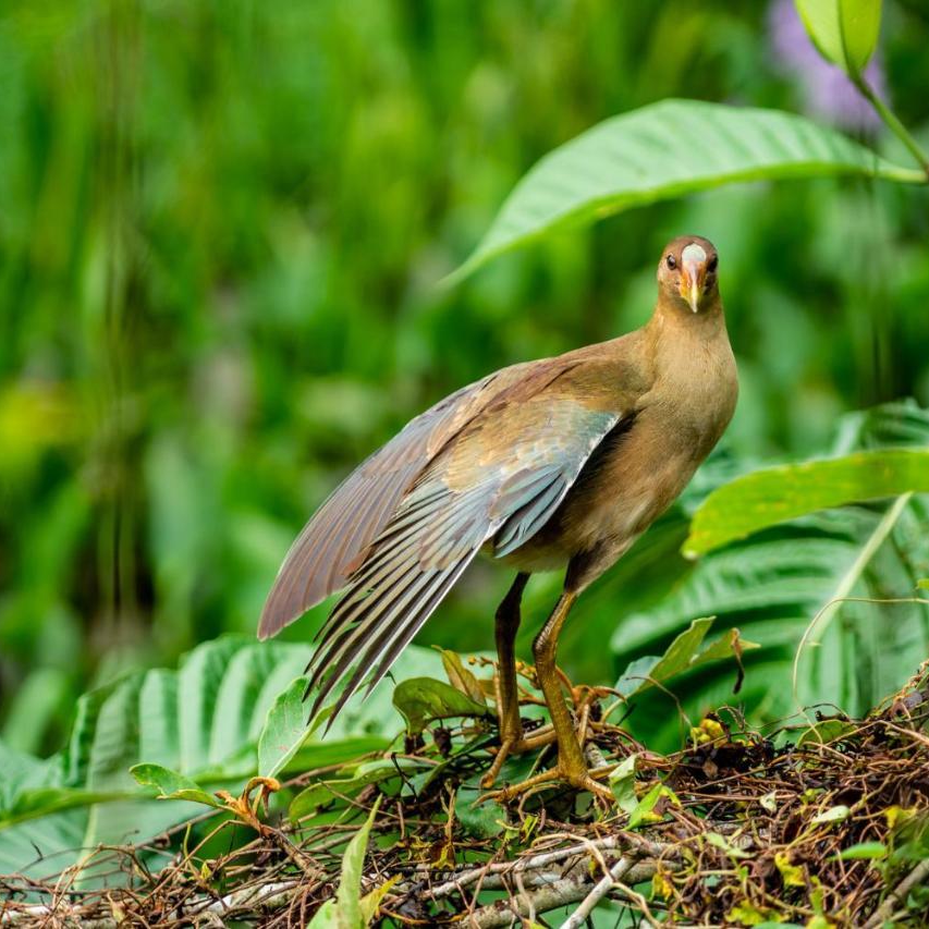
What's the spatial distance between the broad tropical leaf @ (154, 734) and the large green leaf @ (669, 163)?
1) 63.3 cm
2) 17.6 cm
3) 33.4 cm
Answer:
3
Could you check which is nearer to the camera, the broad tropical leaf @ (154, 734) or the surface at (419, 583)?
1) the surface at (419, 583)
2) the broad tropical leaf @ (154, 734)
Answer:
1
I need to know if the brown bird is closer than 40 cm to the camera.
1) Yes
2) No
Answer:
2
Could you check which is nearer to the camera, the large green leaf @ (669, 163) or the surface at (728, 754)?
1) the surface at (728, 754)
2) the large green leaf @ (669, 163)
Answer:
1
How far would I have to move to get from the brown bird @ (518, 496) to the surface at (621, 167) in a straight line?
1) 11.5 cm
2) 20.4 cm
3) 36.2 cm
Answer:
2
